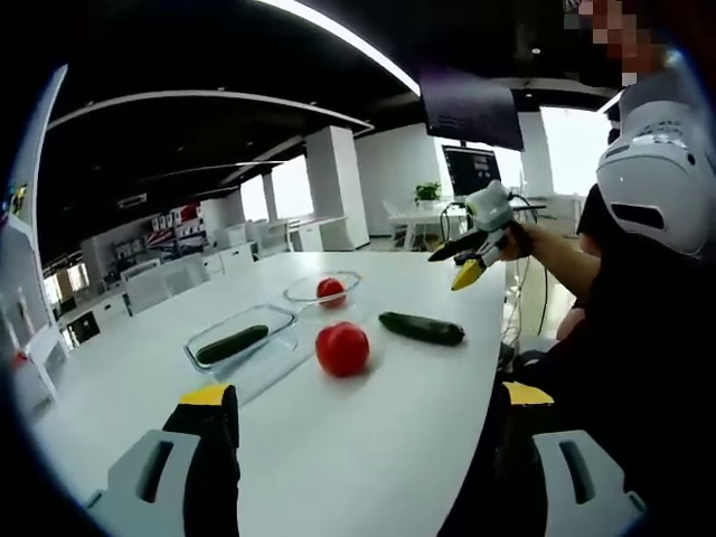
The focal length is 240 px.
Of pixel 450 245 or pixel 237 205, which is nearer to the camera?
pixel 450 245

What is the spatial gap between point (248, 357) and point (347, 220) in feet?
13.377

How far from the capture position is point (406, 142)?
4354mm

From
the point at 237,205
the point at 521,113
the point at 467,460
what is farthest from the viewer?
the point at 237,205

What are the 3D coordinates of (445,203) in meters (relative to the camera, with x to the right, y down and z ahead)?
(1.020, -0.887, 2.824)

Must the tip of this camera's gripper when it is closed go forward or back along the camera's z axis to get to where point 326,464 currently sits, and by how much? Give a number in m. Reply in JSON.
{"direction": "forward", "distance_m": 0.049}

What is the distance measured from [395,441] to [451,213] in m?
2.275

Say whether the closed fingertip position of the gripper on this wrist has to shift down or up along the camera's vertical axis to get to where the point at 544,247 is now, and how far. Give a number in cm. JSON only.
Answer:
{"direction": "up", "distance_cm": 9.6}

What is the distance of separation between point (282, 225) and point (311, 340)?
267.7 centimetres

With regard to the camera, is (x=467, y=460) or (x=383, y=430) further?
(x=383, y=430)

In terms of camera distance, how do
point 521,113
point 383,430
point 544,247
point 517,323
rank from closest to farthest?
point 383,430
point 544,247
point 517,323
point 521,113

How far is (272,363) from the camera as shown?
1.142 feet

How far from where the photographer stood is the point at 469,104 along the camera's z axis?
2.364ft

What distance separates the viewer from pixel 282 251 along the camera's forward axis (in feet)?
9.254

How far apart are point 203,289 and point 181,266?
206 mm

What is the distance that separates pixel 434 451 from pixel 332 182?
443.4cm

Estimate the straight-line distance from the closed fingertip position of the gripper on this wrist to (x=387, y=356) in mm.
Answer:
229

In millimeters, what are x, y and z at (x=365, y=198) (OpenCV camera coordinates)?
(-16, -1691, 5253)

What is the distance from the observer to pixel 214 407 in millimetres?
71

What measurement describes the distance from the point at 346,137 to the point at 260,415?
4.824 m

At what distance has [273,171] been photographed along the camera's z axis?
225.44 inches

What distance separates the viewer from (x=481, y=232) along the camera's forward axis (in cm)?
40.3

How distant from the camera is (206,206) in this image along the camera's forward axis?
6075 mm

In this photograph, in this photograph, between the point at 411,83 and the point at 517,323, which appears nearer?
the point at 517,323

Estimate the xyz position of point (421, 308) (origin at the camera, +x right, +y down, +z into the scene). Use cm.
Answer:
(11.1, 7.2, 46.4)

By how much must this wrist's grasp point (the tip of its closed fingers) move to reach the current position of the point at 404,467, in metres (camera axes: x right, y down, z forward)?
(0.038, 0.129, 0.038)

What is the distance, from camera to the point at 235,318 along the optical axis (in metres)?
0.403
